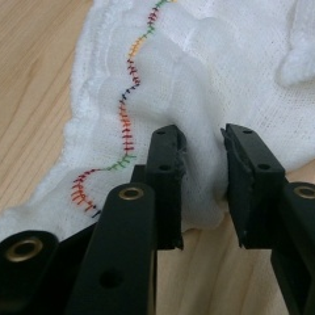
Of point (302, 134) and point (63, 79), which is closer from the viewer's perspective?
point (302, 134)

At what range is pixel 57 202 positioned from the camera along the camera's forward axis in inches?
3.82

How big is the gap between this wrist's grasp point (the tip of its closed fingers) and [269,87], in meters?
0.04

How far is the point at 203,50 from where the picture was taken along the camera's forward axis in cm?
12.5

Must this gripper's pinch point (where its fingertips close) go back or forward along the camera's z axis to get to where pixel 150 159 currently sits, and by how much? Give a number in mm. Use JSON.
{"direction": "back", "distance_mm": 23}

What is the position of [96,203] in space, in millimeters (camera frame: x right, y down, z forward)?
(-20, 15, 96)

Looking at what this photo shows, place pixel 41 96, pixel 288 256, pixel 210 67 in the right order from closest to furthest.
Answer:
pixel 288 256, pixel 210 67, pixel 41 96

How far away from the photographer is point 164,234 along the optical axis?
80 millimetres

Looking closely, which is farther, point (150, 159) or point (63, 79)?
point (63, 79)

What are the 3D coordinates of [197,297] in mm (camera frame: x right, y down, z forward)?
(15, 51, 102)

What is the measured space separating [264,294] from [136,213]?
64 millimetres

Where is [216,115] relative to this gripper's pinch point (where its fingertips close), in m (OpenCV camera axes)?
(0.009, -0.011, 0.001)

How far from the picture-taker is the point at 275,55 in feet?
0.40

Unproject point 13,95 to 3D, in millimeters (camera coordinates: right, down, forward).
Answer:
(-72, -31, 150)

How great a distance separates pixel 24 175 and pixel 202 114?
0.276 ft

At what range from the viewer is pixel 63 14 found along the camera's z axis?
0.540 feet

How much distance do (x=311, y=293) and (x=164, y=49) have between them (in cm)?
10.5

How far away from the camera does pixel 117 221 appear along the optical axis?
0.214ft

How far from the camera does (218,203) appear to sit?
9.7 cm

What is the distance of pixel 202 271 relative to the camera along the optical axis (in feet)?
0.34

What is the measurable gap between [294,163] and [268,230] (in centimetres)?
3.2

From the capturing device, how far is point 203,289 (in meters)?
0.10

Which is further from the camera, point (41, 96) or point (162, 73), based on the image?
point (41, 96)

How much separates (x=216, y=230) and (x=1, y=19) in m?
0.17

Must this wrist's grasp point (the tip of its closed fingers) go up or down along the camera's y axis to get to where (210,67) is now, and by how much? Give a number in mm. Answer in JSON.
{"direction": "up", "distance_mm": 34}

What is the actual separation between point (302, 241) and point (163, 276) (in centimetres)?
6.1

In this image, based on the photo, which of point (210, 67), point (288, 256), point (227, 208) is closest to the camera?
point (288, 256)
